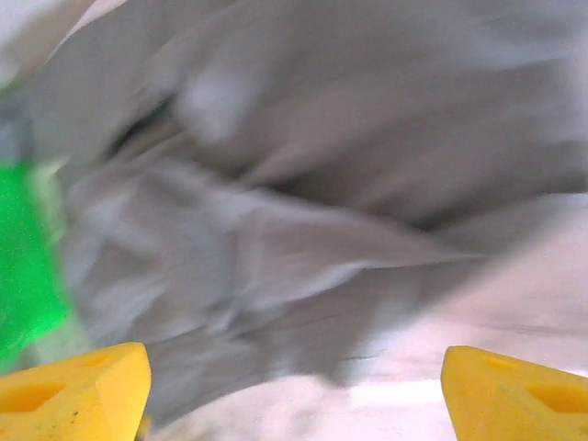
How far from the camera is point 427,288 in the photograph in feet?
0.915

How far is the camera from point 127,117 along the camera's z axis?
42.7cm

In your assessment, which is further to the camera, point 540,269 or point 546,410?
point 540,269

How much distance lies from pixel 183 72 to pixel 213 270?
8.23 inches

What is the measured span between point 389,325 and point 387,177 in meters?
0.125

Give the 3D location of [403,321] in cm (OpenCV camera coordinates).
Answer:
(9.1, 8.0, 29.7)

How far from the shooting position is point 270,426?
39.3cm

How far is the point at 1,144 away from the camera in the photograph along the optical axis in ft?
1.808

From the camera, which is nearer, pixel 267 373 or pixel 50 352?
pixel 267 373

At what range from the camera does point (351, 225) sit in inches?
11.05

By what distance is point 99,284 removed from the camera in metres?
0.464

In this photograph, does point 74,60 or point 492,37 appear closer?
point 492,37

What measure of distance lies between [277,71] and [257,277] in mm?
187

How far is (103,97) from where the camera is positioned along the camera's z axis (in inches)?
17.51

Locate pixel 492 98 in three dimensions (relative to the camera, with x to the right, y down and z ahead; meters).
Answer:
(0.124, -0.078, 0.224)

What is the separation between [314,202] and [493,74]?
0.156 m

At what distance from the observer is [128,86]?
41.8 cm

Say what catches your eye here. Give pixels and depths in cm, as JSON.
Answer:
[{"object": "grey cloth", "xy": [277, 231], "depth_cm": 31.6}]
